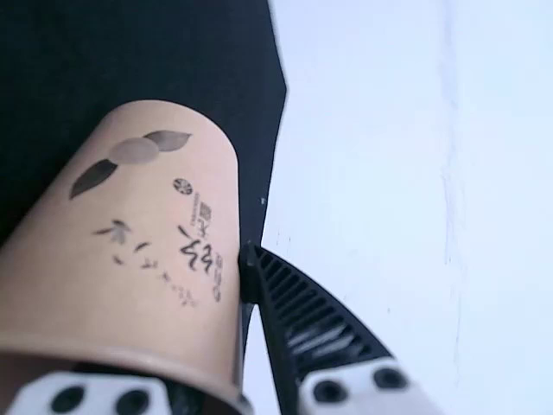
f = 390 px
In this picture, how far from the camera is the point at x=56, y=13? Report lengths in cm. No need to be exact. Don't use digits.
Fourteen centimetres.
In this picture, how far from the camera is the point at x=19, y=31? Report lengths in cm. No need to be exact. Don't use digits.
Thirteen centimetres.
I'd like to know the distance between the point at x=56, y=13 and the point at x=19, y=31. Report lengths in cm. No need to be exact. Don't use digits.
Two centimetres.
